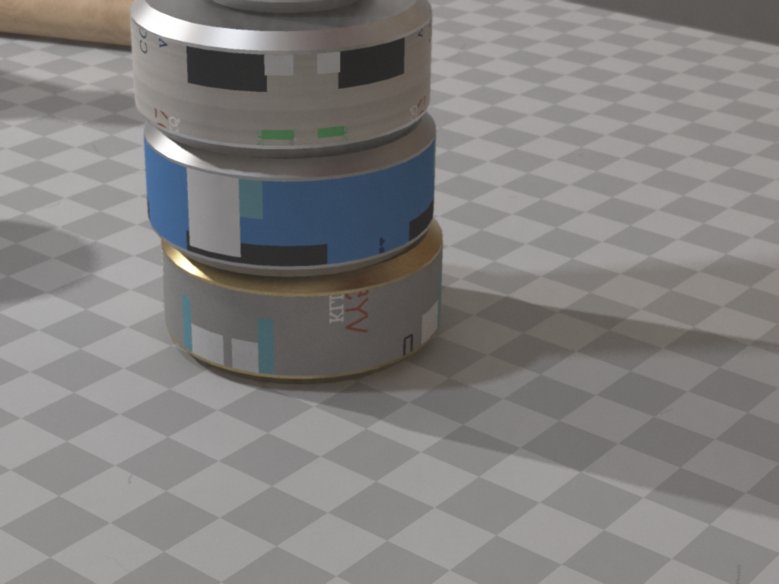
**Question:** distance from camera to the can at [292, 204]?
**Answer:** 0.427 meters

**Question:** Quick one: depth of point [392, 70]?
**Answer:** 0.425 meters

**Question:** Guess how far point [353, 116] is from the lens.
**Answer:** 0.423 meters

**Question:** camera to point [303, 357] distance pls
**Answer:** 0.449 meters

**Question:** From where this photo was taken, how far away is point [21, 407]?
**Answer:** 0.443 meters

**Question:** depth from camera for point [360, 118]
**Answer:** 0.424 meters

